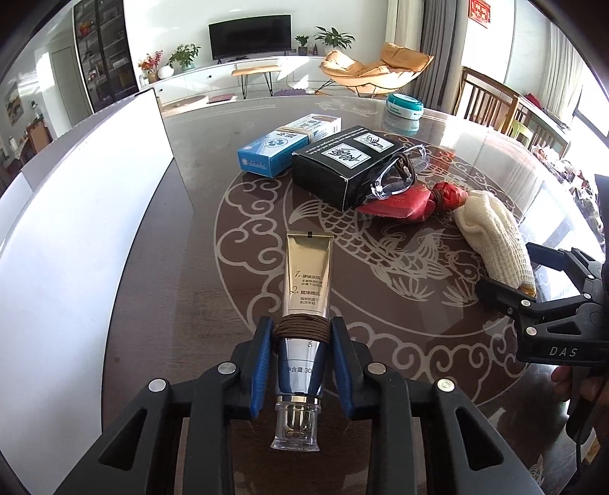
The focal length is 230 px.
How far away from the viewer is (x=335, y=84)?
1698mm

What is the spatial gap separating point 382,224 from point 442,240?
56 mm

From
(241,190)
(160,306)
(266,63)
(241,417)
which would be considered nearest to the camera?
(241,417)

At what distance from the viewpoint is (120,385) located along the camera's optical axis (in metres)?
0.103

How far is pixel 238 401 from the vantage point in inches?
2.57

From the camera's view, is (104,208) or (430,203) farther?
(430,203)

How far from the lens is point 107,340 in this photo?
11.9 centimetres

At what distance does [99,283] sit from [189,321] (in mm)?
76

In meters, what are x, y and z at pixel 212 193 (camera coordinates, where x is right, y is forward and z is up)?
(-0.080, 0.201, 0.065)

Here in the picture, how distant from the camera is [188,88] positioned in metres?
1.869

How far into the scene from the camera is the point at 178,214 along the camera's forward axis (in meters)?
0.186

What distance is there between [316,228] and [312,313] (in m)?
0.080

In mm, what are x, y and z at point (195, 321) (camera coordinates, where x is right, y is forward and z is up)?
(-64, 132, -36)

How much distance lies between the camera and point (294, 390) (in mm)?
91

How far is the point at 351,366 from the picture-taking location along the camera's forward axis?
0.265ft

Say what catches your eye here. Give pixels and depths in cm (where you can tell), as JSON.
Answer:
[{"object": "white container wall", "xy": [76, 213]}, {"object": "black box", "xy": [335, 168], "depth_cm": 16.2}]

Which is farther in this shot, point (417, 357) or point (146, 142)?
point (146, 142)

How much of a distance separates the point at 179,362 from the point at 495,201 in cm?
25.8
